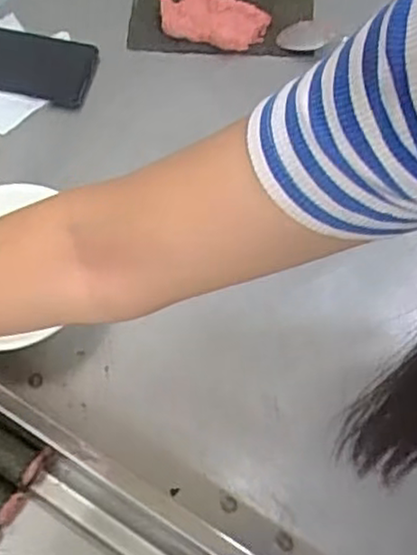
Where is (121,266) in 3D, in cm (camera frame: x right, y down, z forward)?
(-4.3, -0.6, 34.3)

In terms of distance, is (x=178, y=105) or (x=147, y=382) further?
(x=178, y=105)

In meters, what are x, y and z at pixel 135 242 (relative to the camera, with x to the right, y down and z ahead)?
(-0.035, -0.017, 0.331)

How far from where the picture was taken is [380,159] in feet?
0.824

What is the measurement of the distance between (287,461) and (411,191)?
12.91 inches

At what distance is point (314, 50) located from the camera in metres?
0.700

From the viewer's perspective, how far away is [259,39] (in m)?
0.707

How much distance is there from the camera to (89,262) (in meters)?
0.350

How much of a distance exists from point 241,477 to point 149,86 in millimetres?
388

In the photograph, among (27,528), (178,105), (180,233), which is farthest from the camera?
(178,105)

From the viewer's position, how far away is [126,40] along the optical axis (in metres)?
0.727

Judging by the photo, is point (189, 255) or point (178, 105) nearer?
point (189, 255)

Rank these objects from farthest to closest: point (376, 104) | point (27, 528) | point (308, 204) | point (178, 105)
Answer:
point (178, 105)
point (27, 528)
point (308, 204)
point (376, 104)

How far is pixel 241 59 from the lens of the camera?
2.304 ft

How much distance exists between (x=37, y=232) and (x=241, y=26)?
0.435 m

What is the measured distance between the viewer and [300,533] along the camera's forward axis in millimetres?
519

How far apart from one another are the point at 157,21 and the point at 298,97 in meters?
0.517

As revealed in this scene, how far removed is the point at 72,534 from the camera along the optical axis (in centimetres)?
52.1

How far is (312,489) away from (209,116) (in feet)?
1.161

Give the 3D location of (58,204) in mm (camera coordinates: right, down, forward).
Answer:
(-79, -39, 359)

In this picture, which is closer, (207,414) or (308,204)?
(308,204)

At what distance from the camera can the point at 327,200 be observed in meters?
0.272

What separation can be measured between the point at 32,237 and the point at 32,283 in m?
0.026
